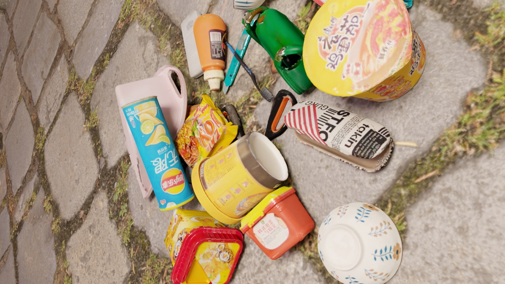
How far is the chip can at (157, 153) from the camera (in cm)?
69.1
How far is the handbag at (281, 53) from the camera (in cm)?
56.2
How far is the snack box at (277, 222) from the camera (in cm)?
55.0
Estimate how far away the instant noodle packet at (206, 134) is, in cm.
68.9
